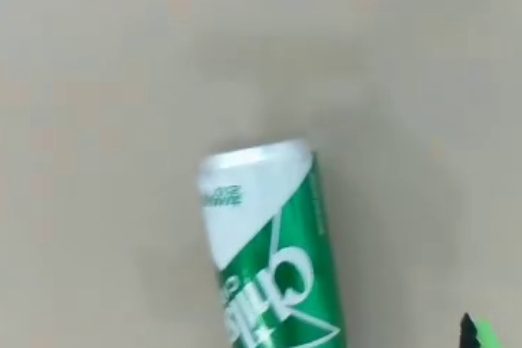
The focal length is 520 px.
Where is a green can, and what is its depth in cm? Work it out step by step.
Pixel: (272, 292)
Endpoints: (223, 308), (337, 288)
Size in the image = sqrt((337 - 223)^2 + (308 - 288)^2) = 116 px
Physical size ≈ 4.9 cm
Distance from the camera = focal length * physical size / size in the image = 520 * 4.9 / 116 = 22.0 cm
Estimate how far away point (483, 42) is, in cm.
24.6
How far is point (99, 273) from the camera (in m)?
0.258
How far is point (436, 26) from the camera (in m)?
0.246
